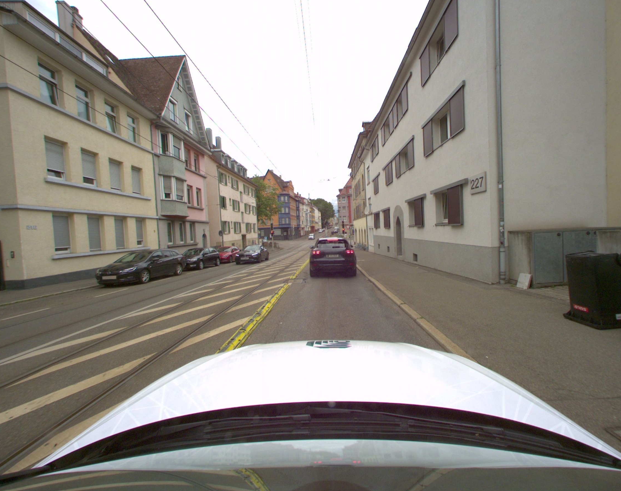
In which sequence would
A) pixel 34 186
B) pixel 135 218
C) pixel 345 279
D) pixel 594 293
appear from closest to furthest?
1. pixel 594 293
2. pixel 345 279
3. pixel 34 186
4. pixel 135 218

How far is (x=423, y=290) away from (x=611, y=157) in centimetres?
574

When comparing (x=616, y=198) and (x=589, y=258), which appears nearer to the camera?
(x=589, y=258)

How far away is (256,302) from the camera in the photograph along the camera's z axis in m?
7.02

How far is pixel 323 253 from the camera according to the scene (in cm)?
1056

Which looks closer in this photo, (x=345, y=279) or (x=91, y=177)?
(x=345, y=279)

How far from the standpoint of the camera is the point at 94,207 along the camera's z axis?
574 inches

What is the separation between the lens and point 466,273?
8.08 m

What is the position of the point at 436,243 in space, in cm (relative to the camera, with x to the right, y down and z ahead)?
(498, -9, 1024)

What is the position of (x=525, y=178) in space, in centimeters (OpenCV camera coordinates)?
(564, -173, 668)

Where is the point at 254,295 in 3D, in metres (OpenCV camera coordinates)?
(-1.63, 1.45, 8.10)

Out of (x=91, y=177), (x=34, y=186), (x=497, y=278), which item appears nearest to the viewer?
(x=497, y=278)

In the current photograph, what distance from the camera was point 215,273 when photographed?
51.4 ft

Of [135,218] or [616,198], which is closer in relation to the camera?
[616,198]

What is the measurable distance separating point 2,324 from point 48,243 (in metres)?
7.46

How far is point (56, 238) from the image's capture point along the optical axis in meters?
12.8

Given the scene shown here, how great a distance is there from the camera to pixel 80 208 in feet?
45.2

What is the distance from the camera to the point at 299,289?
8686 mm

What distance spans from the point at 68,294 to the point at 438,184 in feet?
48.0

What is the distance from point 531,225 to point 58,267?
18.0m

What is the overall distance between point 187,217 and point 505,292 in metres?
22.3

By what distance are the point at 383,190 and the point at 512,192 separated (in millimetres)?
12658

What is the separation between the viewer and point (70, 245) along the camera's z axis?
13446 millimetres
